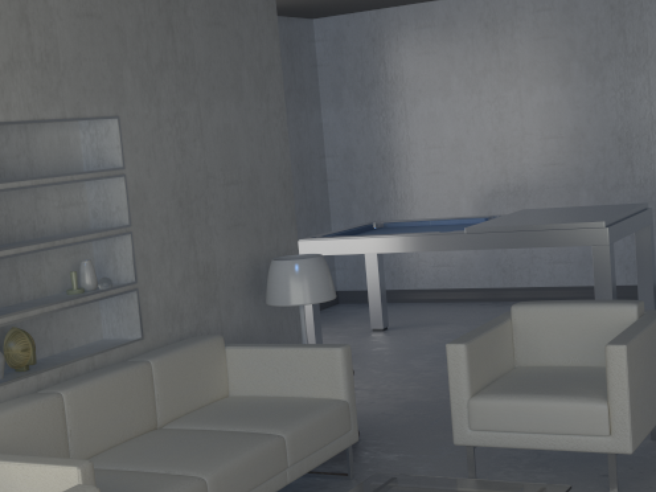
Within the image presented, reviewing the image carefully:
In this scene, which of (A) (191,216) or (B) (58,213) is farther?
(A) (191,216)

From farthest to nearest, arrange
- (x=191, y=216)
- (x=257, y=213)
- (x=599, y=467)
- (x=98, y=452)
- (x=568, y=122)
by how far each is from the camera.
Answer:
(x=568, y=122) > (x=257, y=213) > (x=191, y=216) > (x=599, y=467) > (x=98, y=452)

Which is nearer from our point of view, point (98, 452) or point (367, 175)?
point (98, 452)

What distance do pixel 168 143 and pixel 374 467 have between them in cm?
176

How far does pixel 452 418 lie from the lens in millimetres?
4954

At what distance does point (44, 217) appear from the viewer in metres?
4.93

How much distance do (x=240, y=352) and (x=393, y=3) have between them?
502 cm

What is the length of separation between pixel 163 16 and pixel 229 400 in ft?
5.85

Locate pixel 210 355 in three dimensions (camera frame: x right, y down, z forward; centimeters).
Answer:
(-52, 49, 521)

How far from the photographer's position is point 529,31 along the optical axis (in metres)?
9.39

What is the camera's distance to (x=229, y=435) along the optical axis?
4.56 metres

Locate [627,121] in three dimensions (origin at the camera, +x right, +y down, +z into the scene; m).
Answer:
(2.29, -0.95, 9.13)

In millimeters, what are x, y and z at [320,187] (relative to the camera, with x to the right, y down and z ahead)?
(-66, -511, 10245)

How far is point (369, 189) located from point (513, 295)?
1547mm

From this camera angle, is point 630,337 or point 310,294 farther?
point 310,294

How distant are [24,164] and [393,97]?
18.1 feet

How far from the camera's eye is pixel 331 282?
571 cm

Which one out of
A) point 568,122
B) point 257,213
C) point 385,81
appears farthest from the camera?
point 385,81

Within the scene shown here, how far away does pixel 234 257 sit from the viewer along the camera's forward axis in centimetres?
587

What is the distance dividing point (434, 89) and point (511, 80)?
66 cm

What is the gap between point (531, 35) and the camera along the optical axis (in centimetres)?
939

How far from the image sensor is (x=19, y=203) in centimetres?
480

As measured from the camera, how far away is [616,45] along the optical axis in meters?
9.10
